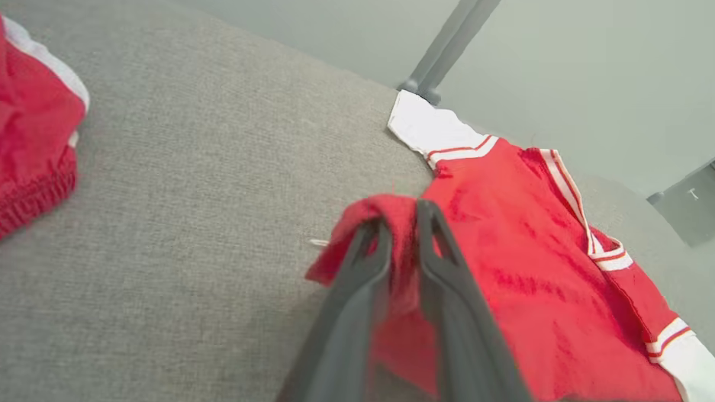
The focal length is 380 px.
Report the depth value at the surface at column 507, row 271. Tell me briefly.
26.3 cm or so.
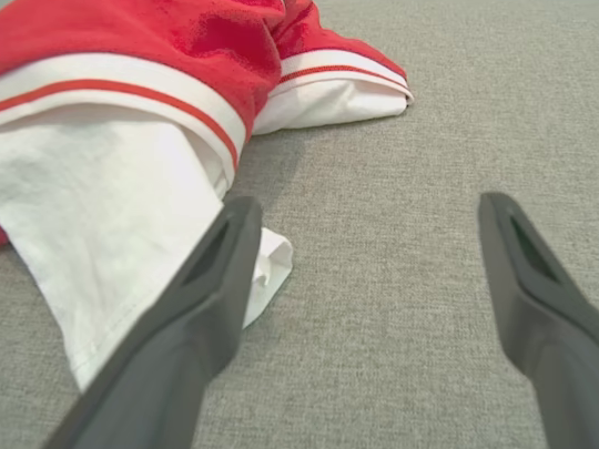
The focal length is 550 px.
Report the depth value at the surface at column 251, row 145. Tell me briefly.
26.6 cm or so.
